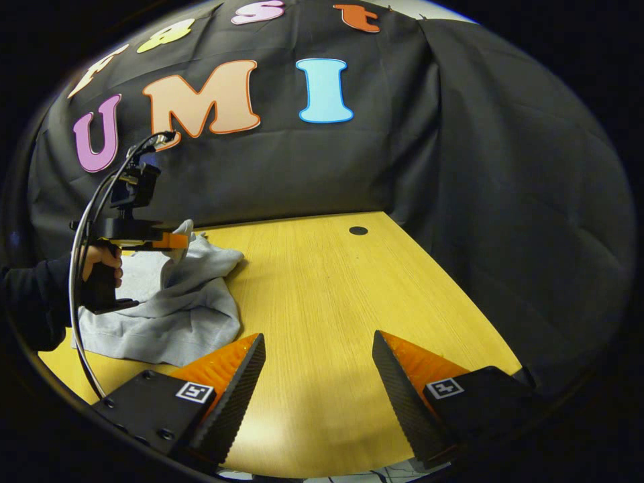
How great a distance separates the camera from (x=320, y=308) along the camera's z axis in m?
0.351

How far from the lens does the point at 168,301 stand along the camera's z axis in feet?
1.001

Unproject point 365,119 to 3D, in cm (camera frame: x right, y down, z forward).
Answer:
(14.1, -44.5, 58.1)

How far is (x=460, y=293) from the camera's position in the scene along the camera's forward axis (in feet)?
1.155

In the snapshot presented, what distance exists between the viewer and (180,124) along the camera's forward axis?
459 millimetres

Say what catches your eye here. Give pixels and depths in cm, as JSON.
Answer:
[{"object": "garment", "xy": [170, 316], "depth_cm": 29.7}]

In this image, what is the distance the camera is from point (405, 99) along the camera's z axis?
21.68 inches

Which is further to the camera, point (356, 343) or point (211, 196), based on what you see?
point (211, 196)

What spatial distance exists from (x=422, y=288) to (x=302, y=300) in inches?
9.18

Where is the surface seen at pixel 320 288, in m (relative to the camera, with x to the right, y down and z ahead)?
(-0.003, 0.102, 0.399)

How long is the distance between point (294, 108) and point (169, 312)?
26.78 inches

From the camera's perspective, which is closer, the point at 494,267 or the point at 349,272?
the point at 349,272

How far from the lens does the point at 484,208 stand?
55.4cm

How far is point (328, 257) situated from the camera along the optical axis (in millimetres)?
495

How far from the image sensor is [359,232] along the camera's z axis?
0.605 meters

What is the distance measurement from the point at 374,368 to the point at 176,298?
0.355 m

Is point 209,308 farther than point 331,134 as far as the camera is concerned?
No

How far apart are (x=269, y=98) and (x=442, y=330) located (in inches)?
30.67
